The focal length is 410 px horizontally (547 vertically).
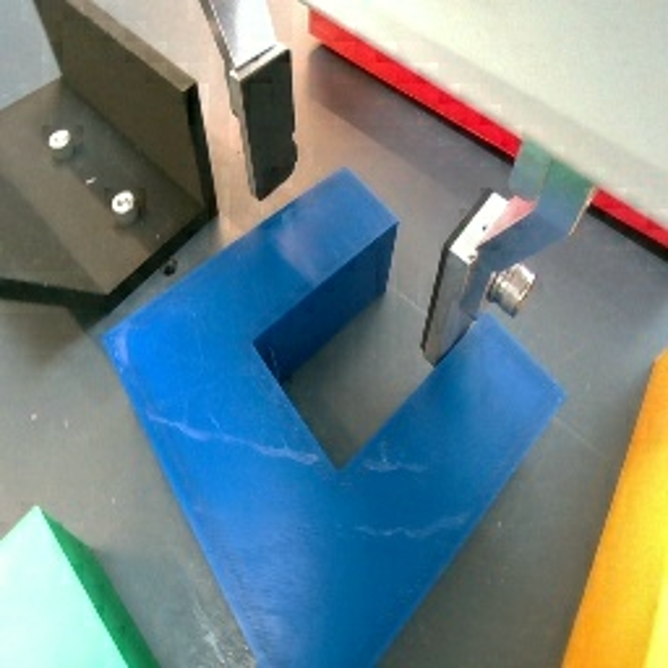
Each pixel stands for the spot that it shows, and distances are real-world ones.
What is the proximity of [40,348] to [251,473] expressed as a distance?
0.341 ft

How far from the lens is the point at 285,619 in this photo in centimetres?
9.1

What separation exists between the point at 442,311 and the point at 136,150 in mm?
162

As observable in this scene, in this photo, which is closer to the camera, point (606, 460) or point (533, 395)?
point (533, 395)

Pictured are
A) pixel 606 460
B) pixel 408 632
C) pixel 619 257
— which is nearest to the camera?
pixel 408 632

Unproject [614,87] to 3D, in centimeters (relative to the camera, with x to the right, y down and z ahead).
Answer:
(3.8, -2.4, 5.3)

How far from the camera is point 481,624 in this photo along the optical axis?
0.119 meters

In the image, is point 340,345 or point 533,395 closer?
point 533,395

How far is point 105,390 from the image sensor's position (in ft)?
0.486

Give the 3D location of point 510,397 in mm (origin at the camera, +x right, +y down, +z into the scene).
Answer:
(55, 15, 122)

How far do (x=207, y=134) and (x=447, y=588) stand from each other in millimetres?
194

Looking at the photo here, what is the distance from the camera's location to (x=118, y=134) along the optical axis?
0.658ft

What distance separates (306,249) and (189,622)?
9.4 centimetres

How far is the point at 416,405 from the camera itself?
119 mm

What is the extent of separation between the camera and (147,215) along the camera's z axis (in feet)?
0.583

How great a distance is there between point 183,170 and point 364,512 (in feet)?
0.439

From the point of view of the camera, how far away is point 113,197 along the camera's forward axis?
0.597 feet

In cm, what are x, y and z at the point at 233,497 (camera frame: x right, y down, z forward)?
(-2.4, 3.2, 10.5)

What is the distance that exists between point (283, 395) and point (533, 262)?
0.427 feet

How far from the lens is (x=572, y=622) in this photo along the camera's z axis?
12.0 centimetres

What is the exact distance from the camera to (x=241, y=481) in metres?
0.107

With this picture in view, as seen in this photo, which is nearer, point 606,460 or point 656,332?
point 606,460

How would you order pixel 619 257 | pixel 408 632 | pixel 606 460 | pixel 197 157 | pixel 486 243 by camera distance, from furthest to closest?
pixel 619 257, pixel 197 157, pixel 606 460, pixel 408 632, pixel 486 243
